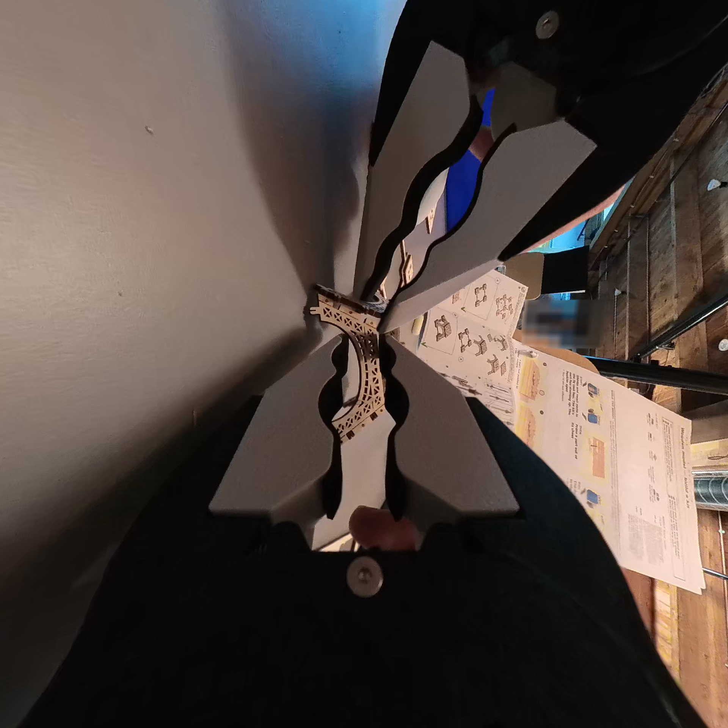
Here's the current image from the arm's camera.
[INFO] real distance pixel [206, 23] to pixel [629, 528]: 66 centimeters.
[INFO] pixel [629, 528] minus pixel [384, 4] depth: 29 centimeters.
[INFO] distance from camera to pixel [351, 207]: 16 centimeters.
[INFO] farther one between pixel [625, 635] and pixel [714, 709]: Pixel [714, 709].
[INFO] depth of pixel [206, 23]: 7 centimeters.
[INFO] camera depth of pixel [708, 542]: 315 centimeters.
